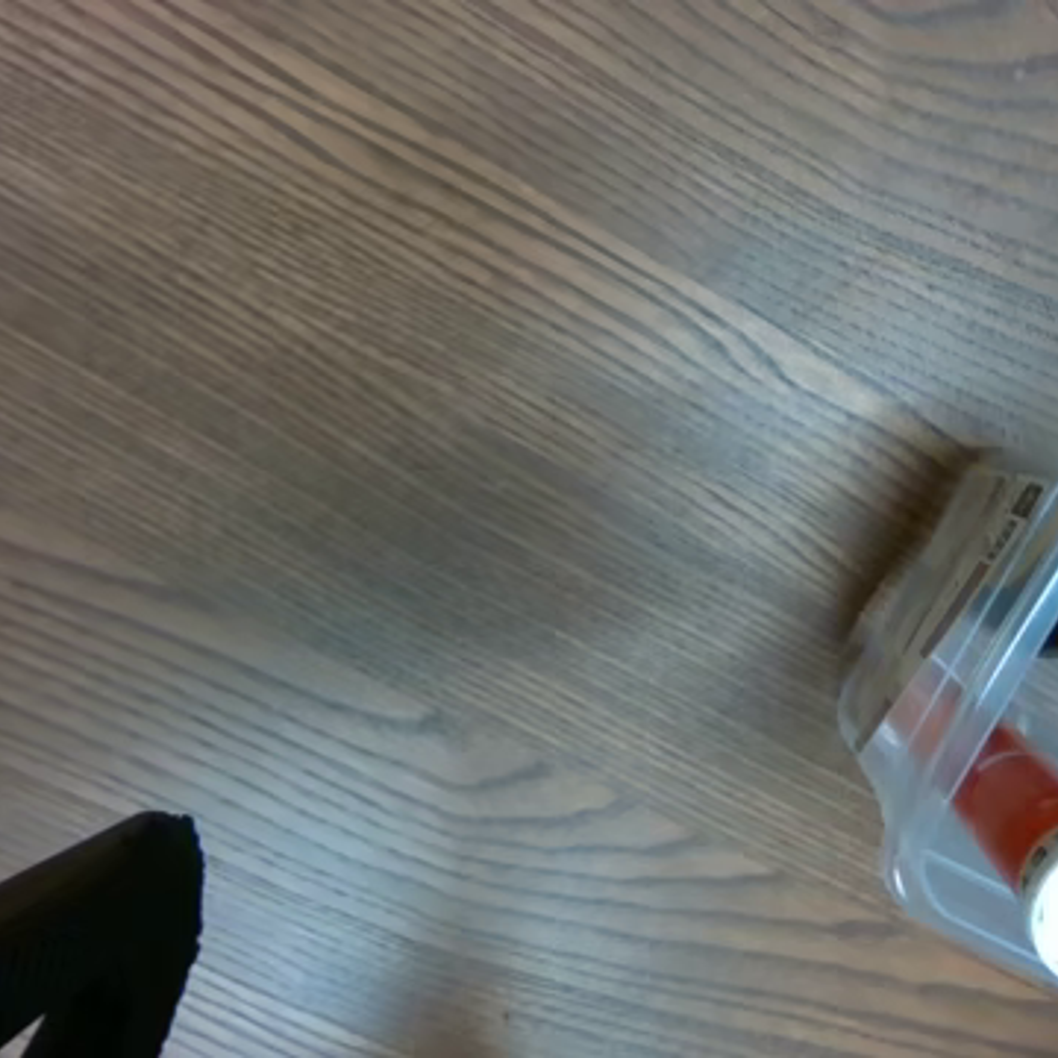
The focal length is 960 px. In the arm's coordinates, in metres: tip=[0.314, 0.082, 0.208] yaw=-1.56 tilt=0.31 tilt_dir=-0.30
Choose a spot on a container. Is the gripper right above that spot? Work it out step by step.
Container: pixel (959, 674)
Going straight down, the gripper lands at: (588, 526)
Error right in the picture ≈ 0.090 m
Error up in the picture ≈ -0.025 m
Picture right, in the arm's axes = (cos(yaw), sin(yaw)) = (cos(-1.56), sin(-1.56)) = (0.011, -1.000)
Picture up, in the arm's axes = (-sin(yaw), cos(yaw)) = (1.000, 0.011)
Move = error right * picture right + error up * picture up = 0.090 * (0.011, -1.000) + (-0.025) * (1.000, 0.011) = (-0.024, -0.090) m
Goal = tip + move = (0.314, 0.082) + (-0.024, -0.090) = (0.290, -0.008) m
Distance to move = sqrt((-0.024)^2 + (-0.090)^2) = 0.093 m
Lined up (within 0.02 m)? 0.093 >= 0.02, so no
